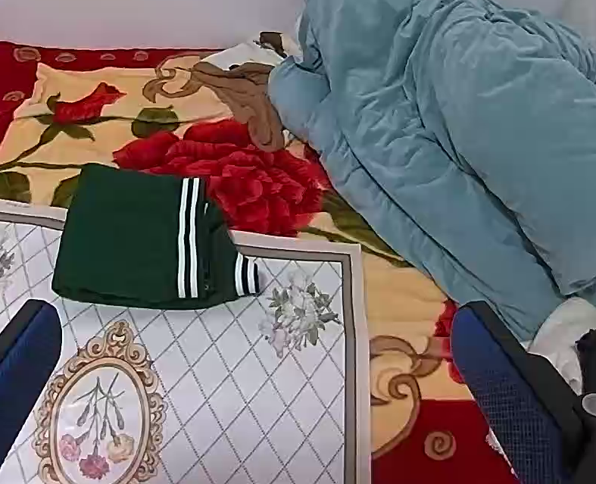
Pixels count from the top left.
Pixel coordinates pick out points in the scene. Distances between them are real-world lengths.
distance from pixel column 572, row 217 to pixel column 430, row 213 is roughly 25.3 centimeters
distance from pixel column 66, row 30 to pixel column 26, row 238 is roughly 65.1 centimeters
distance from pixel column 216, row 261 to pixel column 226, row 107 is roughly 44.8 centimeters
